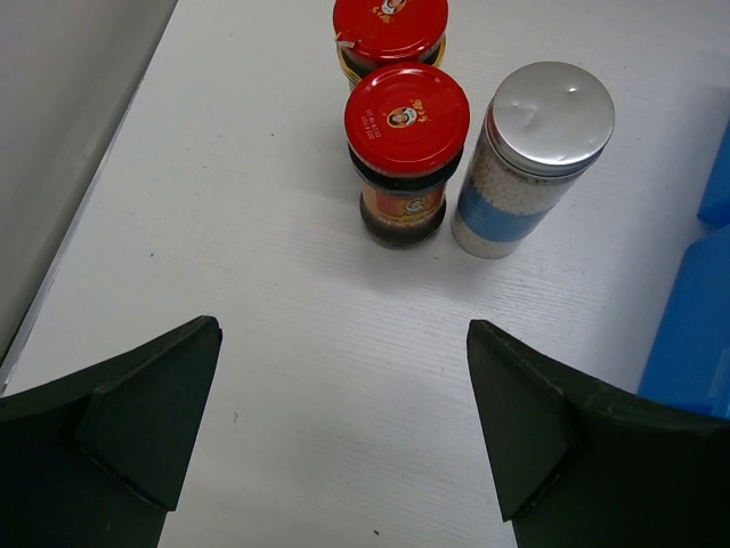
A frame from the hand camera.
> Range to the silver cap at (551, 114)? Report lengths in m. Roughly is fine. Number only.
0.21
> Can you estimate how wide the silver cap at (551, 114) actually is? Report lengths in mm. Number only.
55
